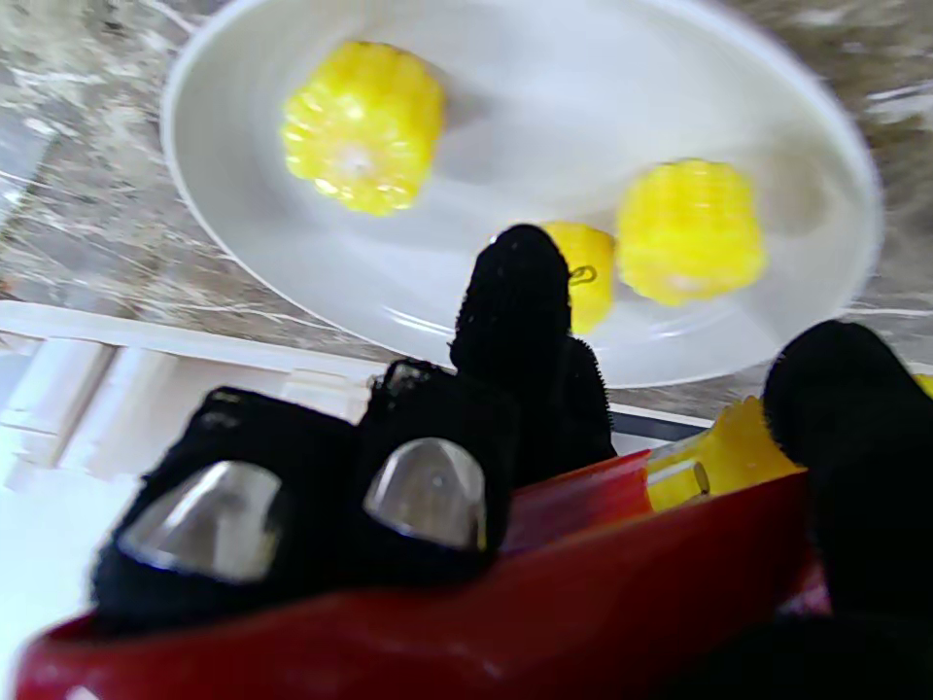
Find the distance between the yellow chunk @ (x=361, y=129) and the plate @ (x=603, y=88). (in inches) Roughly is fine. approximately 3 in
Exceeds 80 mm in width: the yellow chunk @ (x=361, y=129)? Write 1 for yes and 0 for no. 0
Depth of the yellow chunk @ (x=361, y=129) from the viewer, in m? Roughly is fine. approximately 0.15 m
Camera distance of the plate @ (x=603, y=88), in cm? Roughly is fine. approximately 16 cm
